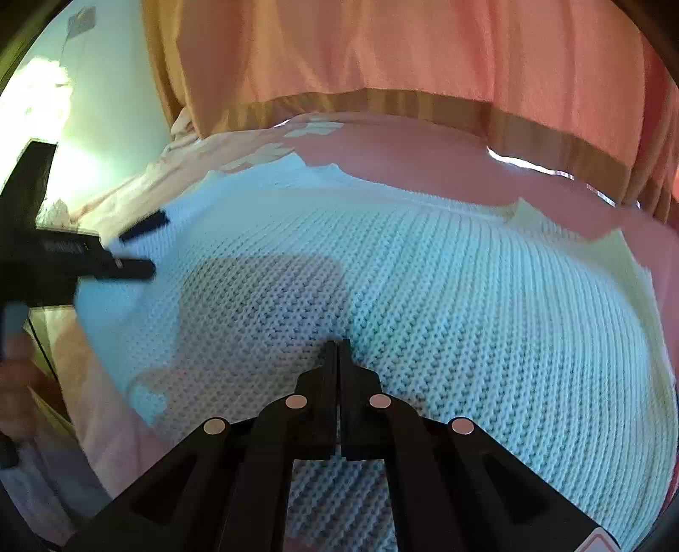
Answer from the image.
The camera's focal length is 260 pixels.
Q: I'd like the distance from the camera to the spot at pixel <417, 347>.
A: ~0.112 meters.
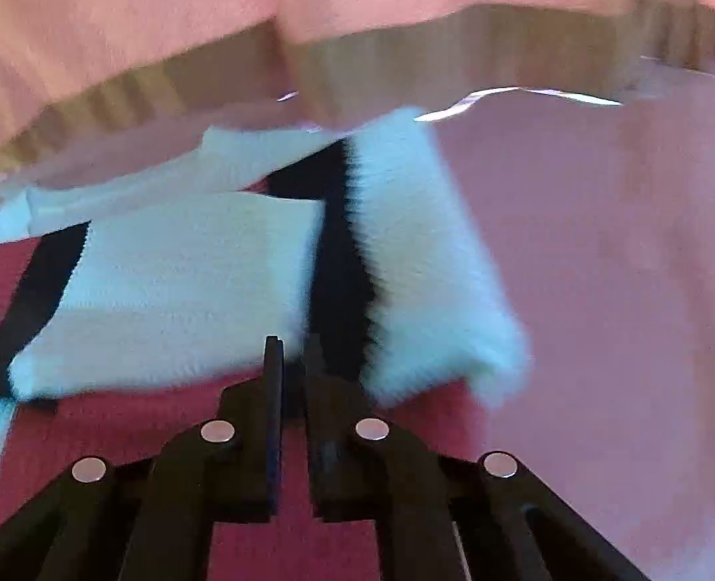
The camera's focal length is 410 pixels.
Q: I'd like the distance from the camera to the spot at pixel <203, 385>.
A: ~0.162 meters.
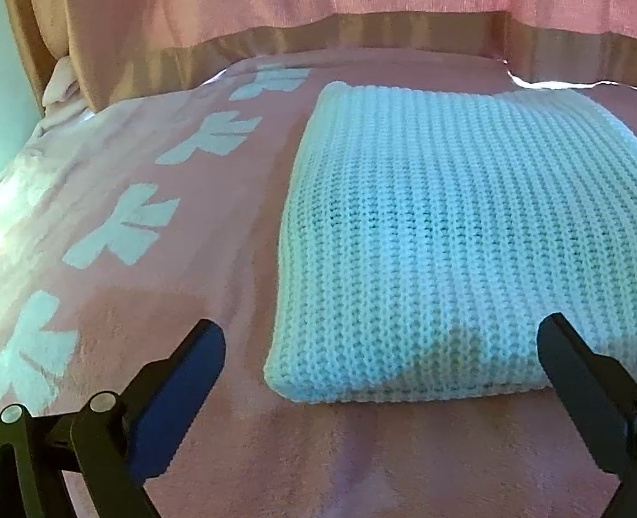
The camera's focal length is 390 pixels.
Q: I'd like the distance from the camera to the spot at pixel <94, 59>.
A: ~0.439 meters.
